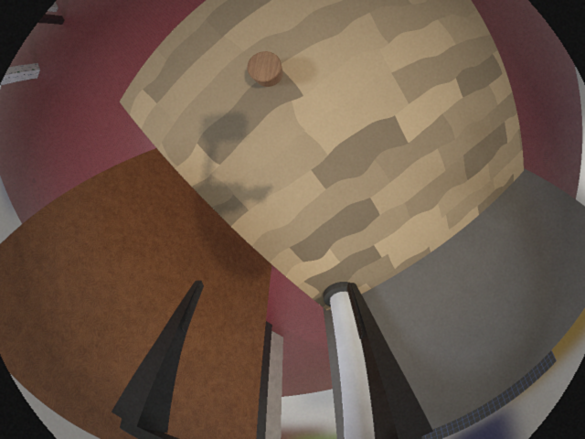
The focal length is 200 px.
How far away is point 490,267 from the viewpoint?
0.917 ft

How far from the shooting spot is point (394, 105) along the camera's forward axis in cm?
27.4

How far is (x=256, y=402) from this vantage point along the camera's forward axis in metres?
0.407

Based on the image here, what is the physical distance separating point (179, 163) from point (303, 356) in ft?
8.382

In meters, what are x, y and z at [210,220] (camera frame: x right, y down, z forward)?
(-0.330, 0.006, 0.763)

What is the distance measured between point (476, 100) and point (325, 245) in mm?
479

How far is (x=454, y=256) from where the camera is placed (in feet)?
1.221

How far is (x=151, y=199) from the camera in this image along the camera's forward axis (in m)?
0.542

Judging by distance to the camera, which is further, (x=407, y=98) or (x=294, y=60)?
(x=407, y=98)

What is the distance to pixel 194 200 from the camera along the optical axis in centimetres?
73.7

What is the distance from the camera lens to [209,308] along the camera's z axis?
20.55 inches

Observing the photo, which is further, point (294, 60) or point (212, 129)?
point (212, 129)

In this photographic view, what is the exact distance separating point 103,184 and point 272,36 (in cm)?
57.4

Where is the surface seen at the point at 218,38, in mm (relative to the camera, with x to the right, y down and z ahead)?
(-120, -294, 216)

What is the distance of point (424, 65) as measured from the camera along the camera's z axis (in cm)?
22.7

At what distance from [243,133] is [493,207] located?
0.641 metres
